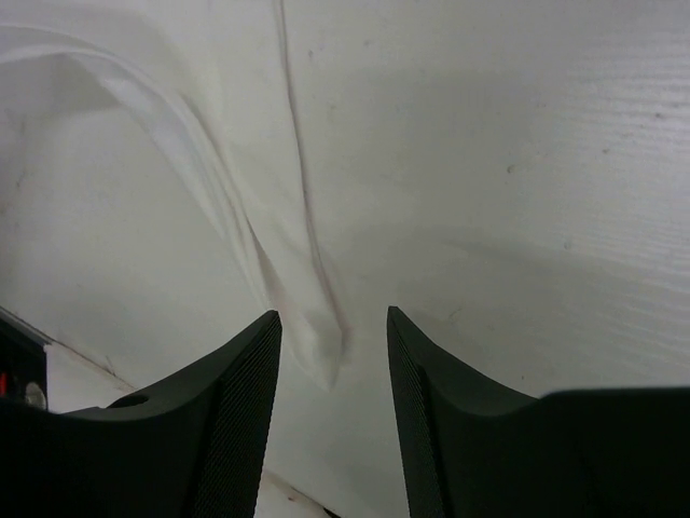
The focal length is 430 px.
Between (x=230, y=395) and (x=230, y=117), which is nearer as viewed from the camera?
(x=230, y=395)

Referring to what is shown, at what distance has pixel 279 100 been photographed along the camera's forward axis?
7.92 inches

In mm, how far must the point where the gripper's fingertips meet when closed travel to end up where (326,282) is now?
51

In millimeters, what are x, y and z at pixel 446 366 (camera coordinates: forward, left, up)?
(92, -22, -23)

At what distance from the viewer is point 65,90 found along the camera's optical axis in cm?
29.5

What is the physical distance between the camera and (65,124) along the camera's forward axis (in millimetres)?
299

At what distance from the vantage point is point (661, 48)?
0.128 meters

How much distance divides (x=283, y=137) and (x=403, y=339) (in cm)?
12.9

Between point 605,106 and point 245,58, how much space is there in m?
0.161

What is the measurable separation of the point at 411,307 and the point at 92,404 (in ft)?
0.859

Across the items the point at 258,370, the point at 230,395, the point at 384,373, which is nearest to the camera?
the point at 230,395

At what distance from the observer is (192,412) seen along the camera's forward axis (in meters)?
0.069

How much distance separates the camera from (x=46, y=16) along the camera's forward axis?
0.297 meters

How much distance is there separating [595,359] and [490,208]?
64mm

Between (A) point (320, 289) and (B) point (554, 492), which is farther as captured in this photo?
(A) point (320, 289)

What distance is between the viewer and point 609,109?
13.6cm

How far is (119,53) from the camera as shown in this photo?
26.1cm

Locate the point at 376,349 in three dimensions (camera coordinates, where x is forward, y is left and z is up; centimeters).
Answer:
(18.9, -1.3, -3.8)

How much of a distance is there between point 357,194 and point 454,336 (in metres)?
0.072

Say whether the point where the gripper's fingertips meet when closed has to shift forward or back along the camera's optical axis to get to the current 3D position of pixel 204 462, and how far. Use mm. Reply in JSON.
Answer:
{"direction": "back", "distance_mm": 75}

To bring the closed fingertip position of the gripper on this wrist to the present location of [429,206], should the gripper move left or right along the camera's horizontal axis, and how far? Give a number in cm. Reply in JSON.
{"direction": "right", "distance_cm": 3.8}

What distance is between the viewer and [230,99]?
217 millimetres

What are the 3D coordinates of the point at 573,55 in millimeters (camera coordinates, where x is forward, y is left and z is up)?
(140, -76, 69)

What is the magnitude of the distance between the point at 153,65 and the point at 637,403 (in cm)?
28.1

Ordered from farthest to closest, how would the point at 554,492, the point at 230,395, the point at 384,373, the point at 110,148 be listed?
the point at 110,148 > the point at 384,373 > the point at 230,395 > the point at 554,492

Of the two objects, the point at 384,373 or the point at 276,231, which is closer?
the point at 384,373

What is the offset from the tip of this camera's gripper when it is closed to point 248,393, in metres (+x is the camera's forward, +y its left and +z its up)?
(-0.045, 0.019, -0.013)
